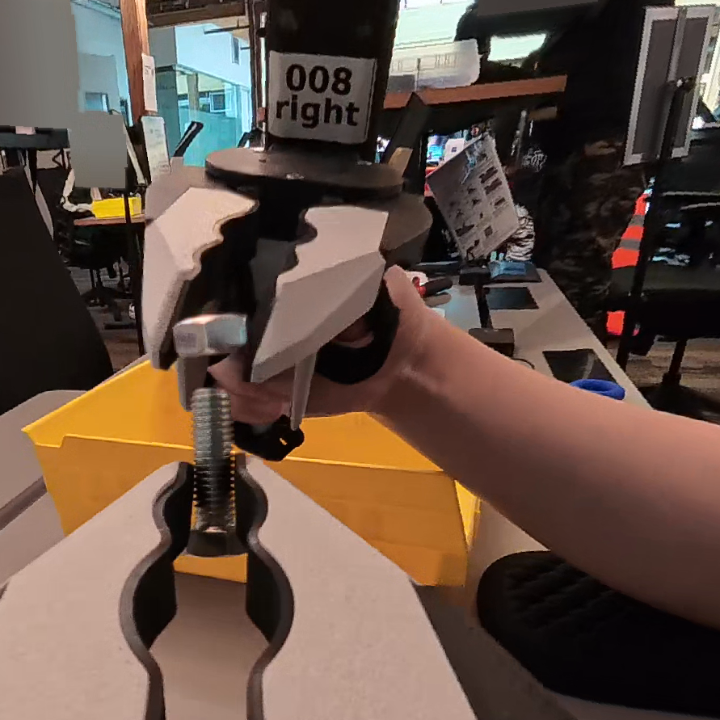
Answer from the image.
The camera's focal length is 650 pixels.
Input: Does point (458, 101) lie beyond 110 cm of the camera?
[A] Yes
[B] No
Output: A
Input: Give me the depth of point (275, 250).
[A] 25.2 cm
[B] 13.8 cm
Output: A
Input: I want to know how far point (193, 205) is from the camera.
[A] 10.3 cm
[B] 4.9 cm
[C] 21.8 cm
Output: C
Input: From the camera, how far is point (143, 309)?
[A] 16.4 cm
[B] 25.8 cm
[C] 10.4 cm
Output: A
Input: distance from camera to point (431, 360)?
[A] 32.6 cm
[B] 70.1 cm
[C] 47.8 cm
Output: A
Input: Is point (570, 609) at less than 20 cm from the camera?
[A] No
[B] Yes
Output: A
